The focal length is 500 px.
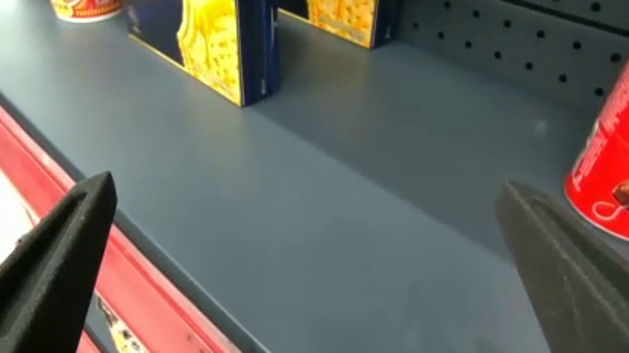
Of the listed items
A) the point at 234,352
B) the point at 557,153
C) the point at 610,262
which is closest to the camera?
the point at 610,262

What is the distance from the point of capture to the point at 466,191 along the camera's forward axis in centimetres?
30.9

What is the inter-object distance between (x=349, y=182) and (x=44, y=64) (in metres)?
0.286

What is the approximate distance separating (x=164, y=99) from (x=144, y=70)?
0.156 ft

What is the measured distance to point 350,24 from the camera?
0.449 m

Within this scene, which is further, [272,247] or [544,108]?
[544,108]

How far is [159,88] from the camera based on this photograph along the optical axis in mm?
387

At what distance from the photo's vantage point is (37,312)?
3.00 inches

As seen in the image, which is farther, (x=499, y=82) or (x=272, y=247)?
(x=499, y=82)

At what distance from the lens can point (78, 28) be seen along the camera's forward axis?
459mm

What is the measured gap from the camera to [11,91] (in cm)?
37.8

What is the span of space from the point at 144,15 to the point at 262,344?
1.004 ft

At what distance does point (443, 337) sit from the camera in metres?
0.237

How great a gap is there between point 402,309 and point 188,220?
0.129 meters

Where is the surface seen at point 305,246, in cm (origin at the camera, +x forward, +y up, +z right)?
(27.5, -3.9, -0.5)

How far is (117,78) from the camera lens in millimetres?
397

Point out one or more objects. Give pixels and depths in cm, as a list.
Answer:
- shelf (399, 206): 29.9 cm

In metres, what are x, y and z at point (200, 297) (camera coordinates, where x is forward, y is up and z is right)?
(0.249, -0.062, -0.058)
